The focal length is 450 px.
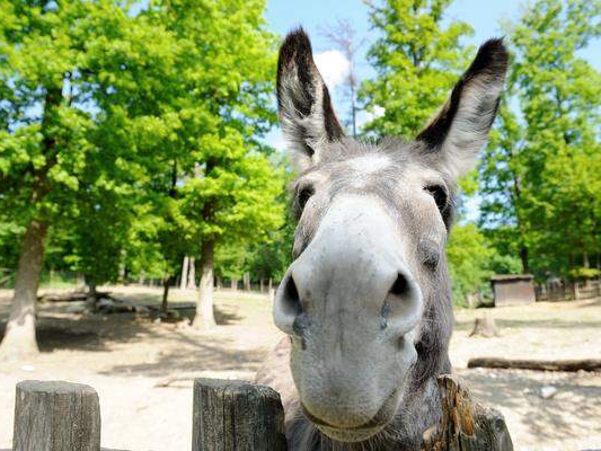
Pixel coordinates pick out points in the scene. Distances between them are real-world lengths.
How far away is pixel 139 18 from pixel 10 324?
8.81 metres

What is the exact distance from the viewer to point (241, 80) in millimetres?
17775

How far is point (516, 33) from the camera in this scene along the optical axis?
2989 cm

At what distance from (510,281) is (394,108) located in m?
17.8

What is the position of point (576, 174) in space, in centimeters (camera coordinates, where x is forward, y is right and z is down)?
(2670, 1659, -308)

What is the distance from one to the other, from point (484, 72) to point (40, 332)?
1786 centimetres

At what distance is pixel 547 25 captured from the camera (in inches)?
1162

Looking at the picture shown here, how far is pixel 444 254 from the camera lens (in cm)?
229

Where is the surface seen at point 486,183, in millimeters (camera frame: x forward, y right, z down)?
(32313, 13483, -3063)

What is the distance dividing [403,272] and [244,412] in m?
0.80

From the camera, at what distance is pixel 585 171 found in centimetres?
2649

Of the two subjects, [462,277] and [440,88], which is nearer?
[440,88]

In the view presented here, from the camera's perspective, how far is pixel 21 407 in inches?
72.6

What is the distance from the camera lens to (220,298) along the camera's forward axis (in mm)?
36644

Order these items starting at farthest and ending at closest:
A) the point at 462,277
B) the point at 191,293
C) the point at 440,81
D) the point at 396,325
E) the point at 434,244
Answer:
the point at 462,277
the point at 191,293
the point at 440,81
the point at 434,244
the point at 396,325

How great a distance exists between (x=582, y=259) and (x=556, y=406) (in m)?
29.7

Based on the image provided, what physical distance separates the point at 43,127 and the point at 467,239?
49.6 ft

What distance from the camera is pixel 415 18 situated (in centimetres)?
1880

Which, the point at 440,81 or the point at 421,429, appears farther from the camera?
the point at 440,81

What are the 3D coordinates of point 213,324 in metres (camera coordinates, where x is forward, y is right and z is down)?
(18.83, -3.62, 4.12)

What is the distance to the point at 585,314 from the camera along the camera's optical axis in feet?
63.3

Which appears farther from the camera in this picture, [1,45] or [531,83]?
[531,83]

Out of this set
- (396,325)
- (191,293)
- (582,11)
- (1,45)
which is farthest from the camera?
(191,293)
